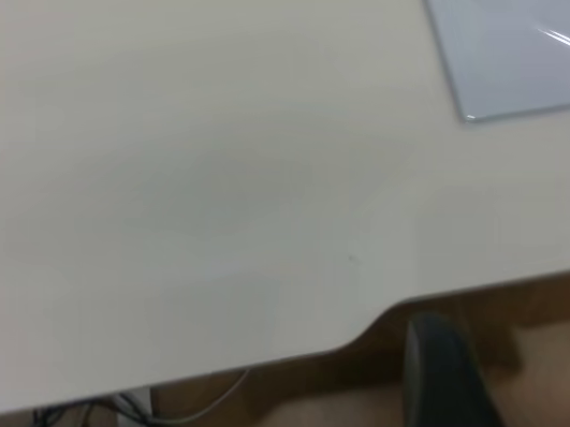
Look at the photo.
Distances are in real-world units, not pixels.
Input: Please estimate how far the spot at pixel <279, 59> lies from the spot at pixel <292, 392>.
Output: 101.5 cm
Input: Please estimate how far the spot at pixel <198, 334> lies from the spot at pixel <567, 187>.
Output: 28.8 cm
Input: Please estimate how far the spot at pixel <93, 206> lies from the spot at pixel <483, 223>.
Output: 28.1 cm
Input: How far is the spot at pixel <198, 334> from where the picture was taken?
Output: 44.8 cm
